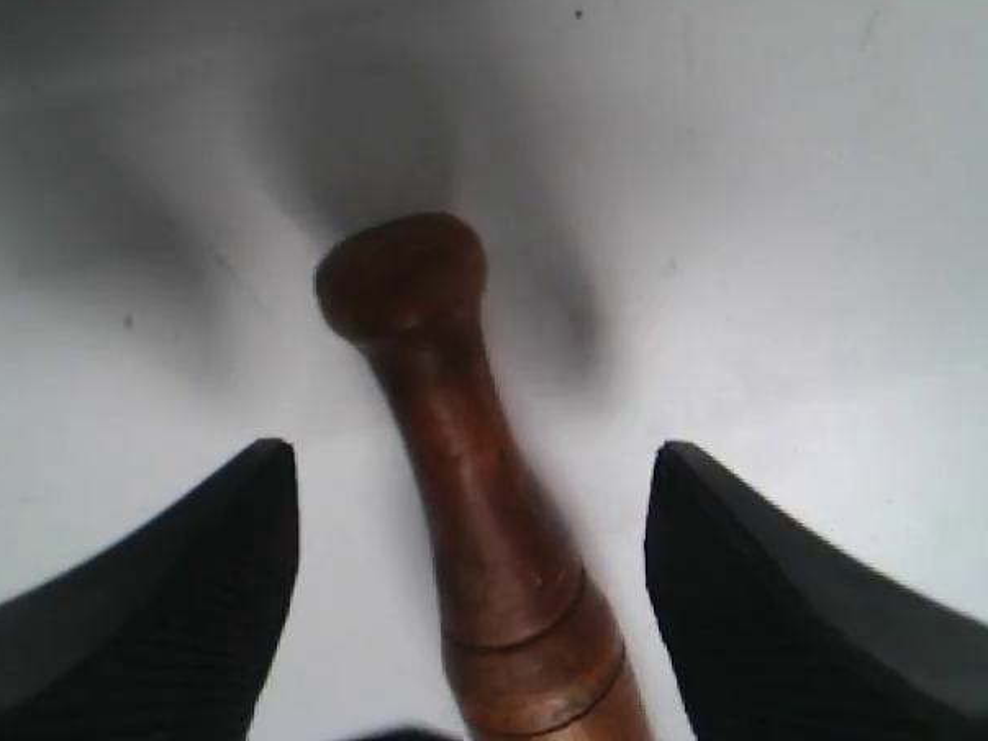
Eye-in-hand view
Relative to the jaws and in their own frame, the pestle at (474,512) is 0.0 in right, 0.1 in up and 0.2 in forward.
